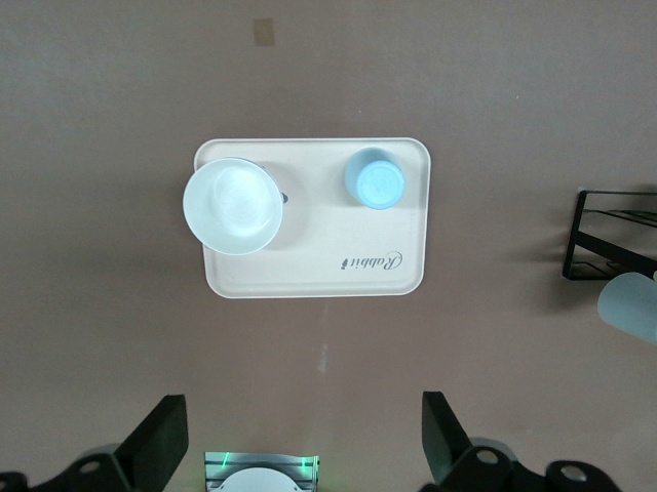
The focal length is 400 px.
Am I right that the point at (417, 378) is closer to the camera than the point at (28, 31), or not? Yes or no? no
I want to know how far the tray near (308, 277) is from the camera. 0.571 m
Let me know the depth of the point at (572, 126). 0.521 m
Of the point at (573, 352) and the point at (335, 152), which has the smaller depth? the point at (335, 152)
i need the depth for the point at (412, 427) 0.662 m
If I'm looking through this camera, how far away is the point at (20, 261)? 0.553 m
